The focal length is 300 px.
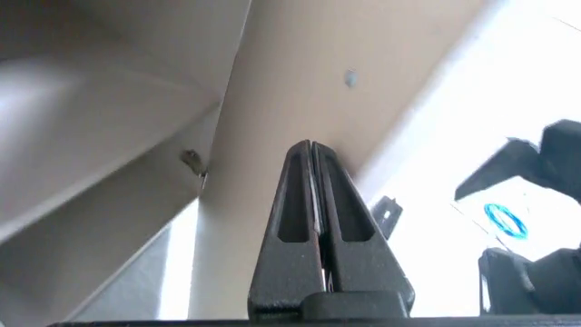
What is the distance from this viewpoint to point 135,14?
0.477 meters

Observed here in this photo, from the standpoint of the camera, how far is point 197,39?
1.460 feet

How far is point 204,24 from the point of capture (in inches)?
16.84
